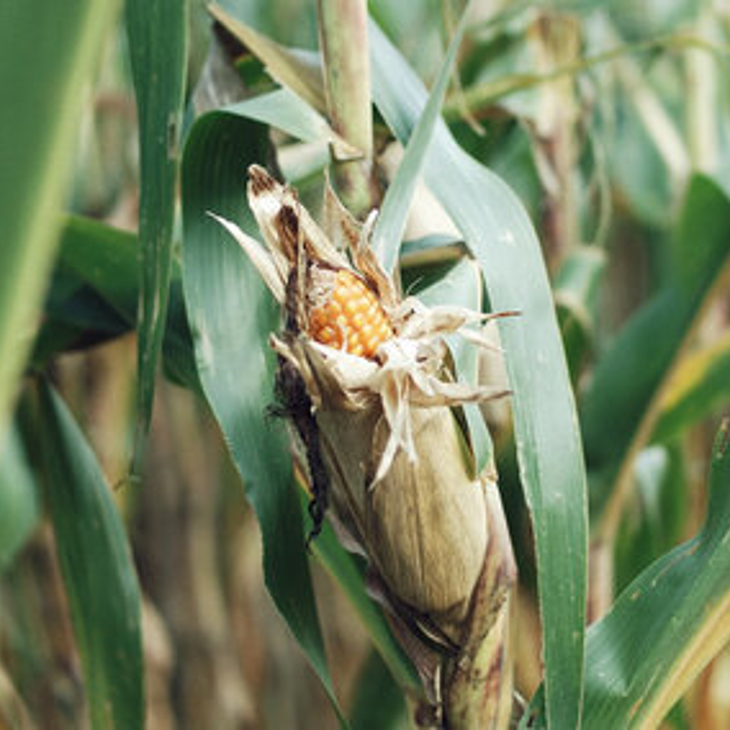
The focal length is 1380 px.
Input: Estimate the distance from the camera to pixel (679, 613).
Output: 21 inches
Input: Estimate the distance from the camera to pixel (340, 312).
Output: 19 inches
Input: Estimate the distance from the camera to the broad green leaf at (245, 353).
Output: 22 inches
Input: Estimate the distance from the camera to pixel (397, 530).
Output: 20 inches
Input: Estimate the distance from the camera to pixel (407, 386).
Output: 19 inches
Input: Please give distance of pixel (340, 312) from the broad green leaf at (245, 353).
Output: 3 inches
